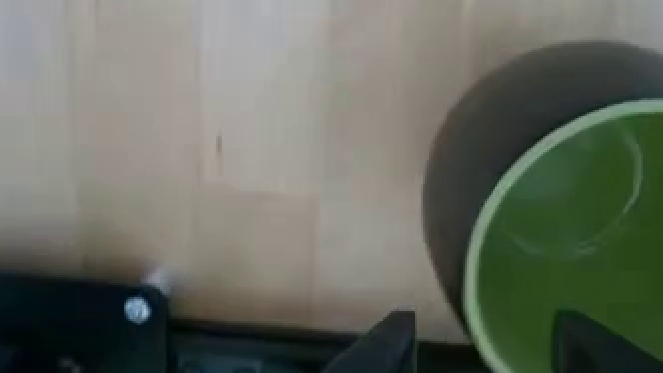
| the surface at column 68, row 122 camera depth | 253 millimetres |
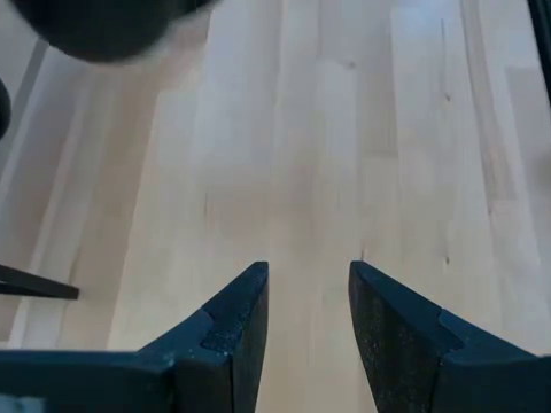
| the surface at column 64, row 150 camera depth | 409 millimetres |
